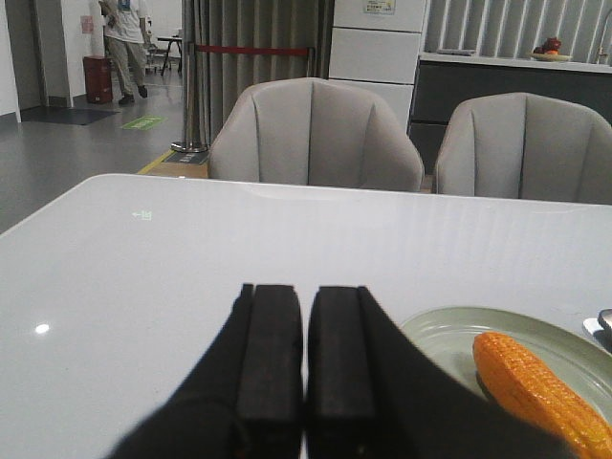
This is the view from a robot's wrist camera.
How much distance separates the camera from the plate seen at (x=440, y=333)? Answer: roughly 43.3 cm
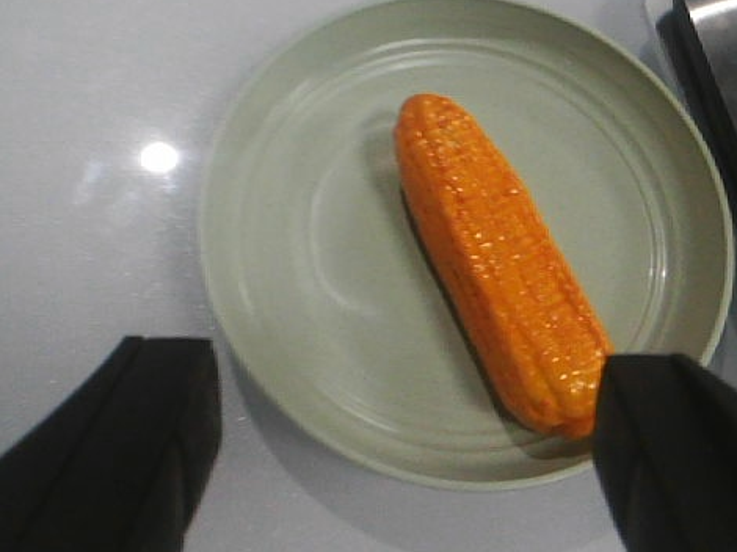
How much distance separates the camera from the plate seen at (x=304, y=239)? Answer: roughly 29.5 cm
